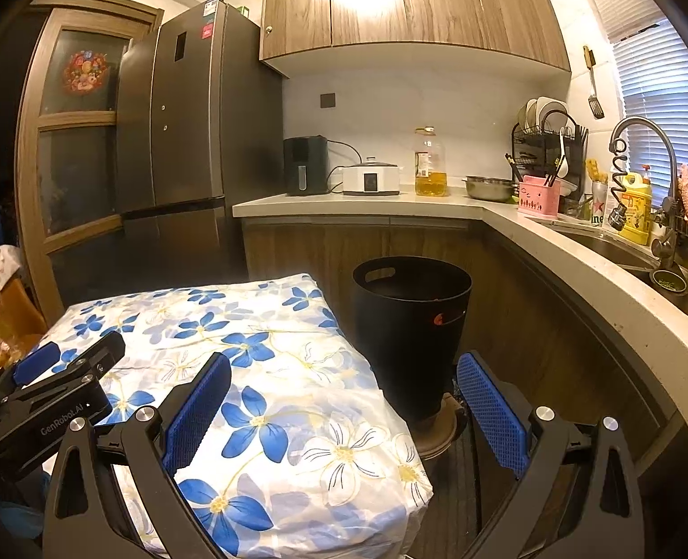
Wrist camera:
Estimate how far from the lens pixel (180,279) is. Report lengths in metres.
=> Relative to the camera, pixel (180,279) sits at a depth of 1.120 metres.
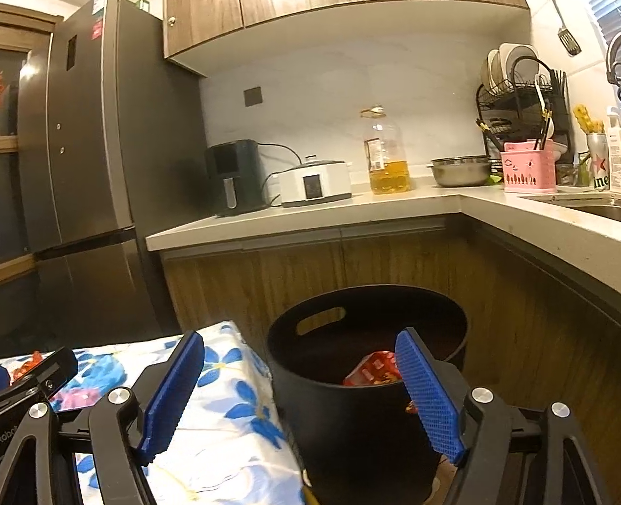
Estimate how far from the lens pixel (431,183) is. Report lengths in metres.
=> Relative to the camera, pixel (431,183) sits at a depth of 1.210 metres.
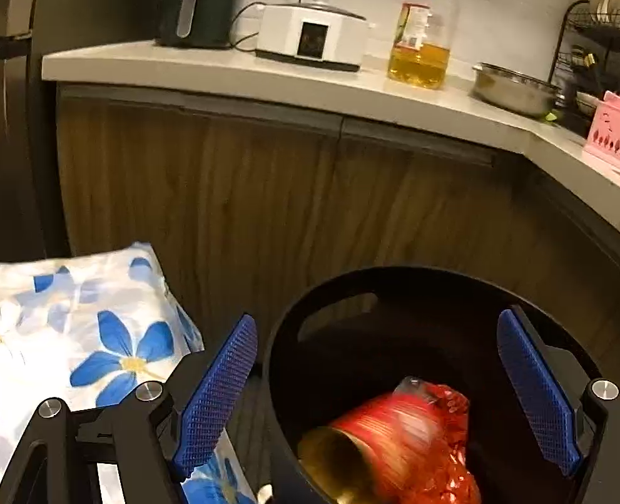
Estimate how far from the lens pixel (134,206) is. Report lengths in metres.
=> Relative to the camera, pixel (134,206) sits at a depth of 0.739 metres.
